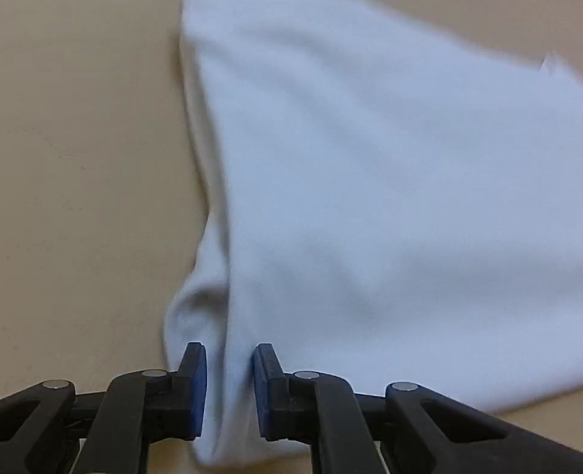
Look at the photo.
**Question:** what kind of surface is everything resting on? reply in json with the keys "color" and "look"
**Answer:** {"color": "tan", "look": "plain and flat"}

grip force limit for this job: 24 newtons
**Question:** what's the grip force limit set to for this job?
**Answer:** 24 newtons

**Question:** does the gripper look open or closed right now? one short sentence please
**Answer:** the gripper looks open, with a gap between its dark fingers.

**Question:** Compared with pixel (434, 93), is pixel (480, 342) closer to the camera? Return a boolean.
**Answer:** true

**Question:** How far back is pixel (437, 143) relative to pixel (39, 99), as seen by the camera?
**Answer:** 0.035 metres

**Question:** For this image, determine the depth of the white garment at (427, 204).
**Answer:** 0.211 metres

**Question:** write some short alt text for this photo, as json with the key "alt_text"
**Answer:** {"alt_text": "a pale piece of fabric lying on a plain tan surface, with dark gripper fingers along the bottom edge"}

